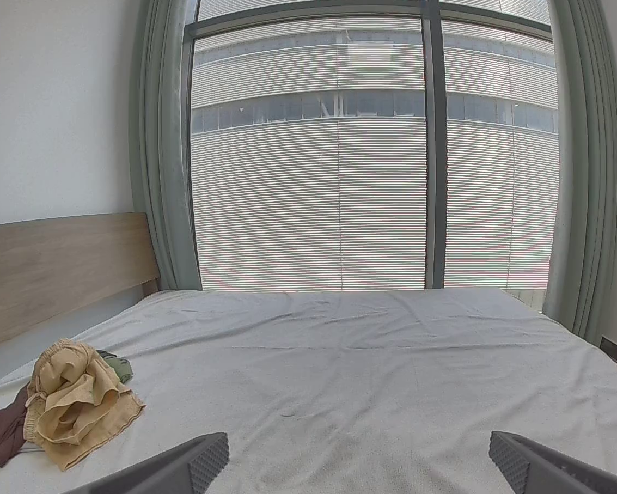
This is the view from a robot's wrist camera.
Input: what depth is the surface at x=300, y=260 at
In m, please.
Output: 1.619 meters
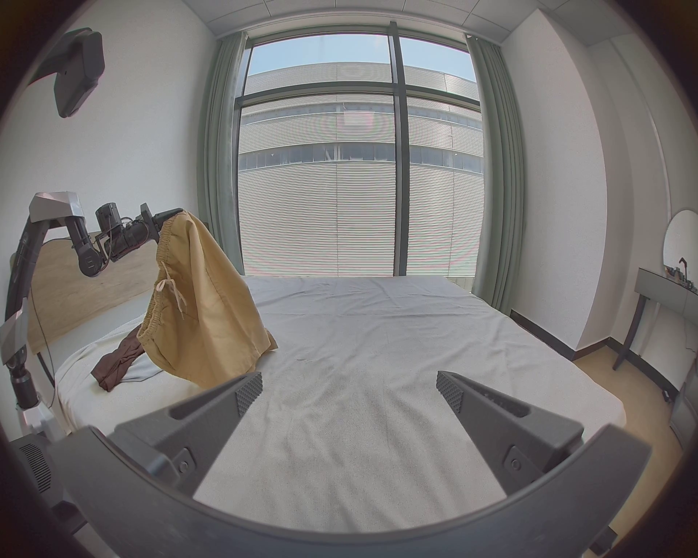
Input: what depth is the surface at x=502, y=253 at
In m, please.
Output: 1.316 meters
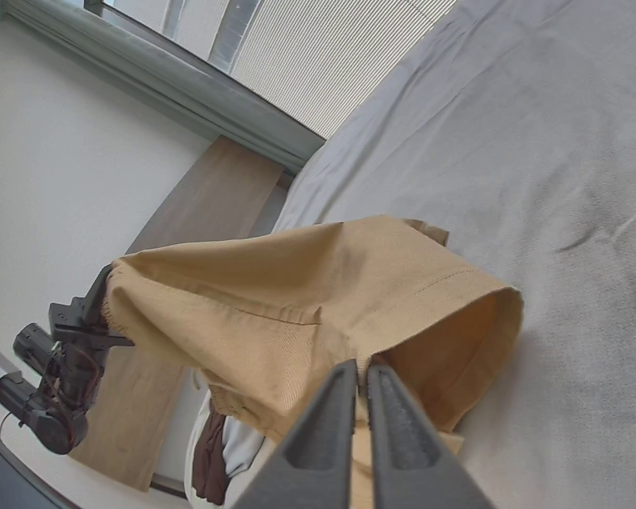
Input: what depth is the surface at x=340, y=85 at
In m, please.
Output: 1.085 meters
